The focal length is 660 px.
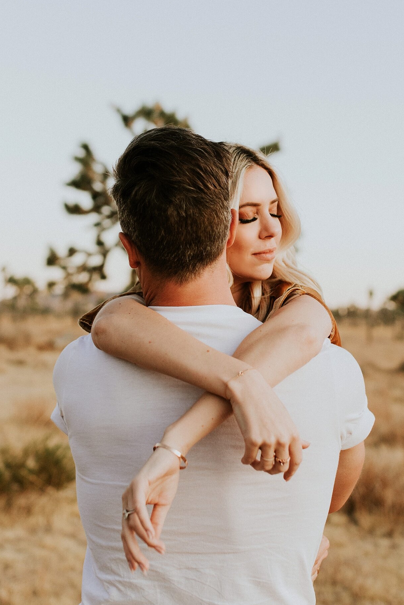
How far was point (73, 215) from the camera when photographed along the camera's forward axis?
7187mm

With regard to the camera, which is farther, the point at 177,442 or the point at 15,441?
the point at 15,441

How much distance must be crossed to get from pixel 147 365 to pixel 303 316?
448mm

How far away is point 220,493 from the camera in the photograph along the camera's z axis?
4.98 ft

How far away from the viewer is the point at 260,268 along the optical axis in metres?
2.59

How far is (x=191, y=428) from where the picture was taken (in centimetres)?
140

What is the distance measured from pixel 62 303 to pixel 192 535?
3088 inches

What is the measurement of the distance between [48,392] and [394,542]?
10.9 meters

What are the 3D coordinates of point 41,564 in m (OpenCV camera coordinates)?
(-1.75, 2.85, 7.69)

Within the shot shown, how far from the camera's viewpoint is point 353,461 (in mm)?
1809

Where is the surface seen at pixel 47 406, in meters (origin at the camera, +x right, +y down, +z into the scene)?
(-3.23, 2.16, 14.43)

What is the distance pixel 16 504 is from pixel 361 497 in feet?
15.5

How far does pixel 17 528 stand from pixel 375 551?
4.41 m

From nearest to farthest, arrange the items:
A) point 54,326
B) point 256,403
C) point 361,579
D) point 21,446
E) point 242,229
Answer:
point 256,403
point 242,229
point 361,579
point 21,446
point 54,326

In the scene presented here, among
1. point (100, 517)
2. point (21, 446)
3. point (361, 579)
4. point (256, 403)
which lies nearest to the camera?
point (256, 403)

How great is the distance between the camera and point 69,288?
7560mm

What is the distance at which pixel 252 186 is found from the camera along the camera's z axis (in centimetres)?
268

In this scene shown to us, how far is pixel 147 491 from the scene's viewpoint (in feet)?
4.45

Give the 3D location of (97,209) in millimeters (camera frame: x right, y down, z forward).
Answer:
(-1139, -1023, 7194)

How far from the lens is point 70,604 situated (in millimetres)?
6978

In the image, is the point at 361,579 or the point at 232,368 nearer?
the point at 232,368

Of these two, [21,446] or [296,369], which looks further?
[21,446]

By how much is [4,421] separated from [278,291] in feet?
41.8
